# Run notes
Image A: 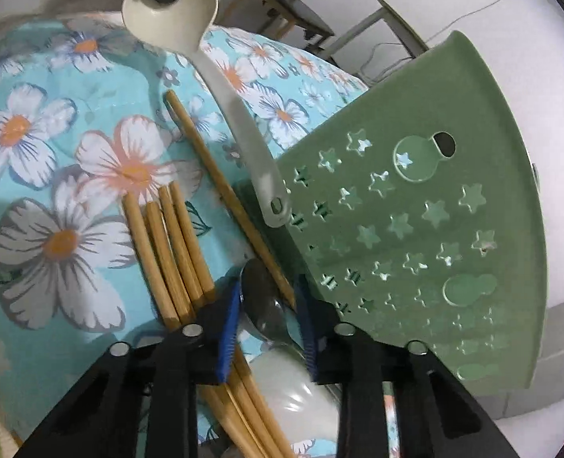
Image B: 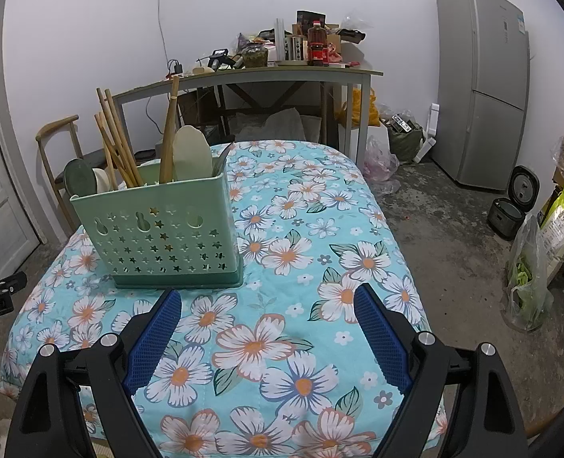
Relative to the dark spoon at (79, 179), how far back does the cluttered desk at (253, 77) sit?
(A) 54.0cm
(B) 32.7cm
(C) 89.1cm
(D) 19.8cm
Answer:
(A) 54.0cm
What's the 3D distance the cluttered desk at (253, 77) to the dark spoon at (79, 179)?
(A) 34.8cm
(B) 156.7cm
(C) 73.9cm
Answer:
(C) 73.9cm
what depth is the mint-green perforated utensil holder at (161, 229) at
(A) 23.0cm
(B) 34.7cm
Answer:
(A) 23.0cm
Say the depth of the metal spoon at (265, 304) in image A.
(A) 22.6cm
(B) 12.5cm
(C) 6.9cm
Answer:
(B) 12.5cm
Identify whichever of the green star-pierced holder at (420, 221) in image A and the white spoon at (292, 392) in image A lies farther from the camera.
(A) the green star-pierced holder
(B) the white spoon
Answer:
(B) the white spoon
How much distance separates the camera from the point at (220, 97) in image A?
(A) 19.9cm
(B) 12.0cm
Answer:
(B) 12.0cm
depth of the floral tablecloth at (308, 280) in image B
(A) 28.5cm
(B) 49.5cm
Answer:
(A) 28.5cm
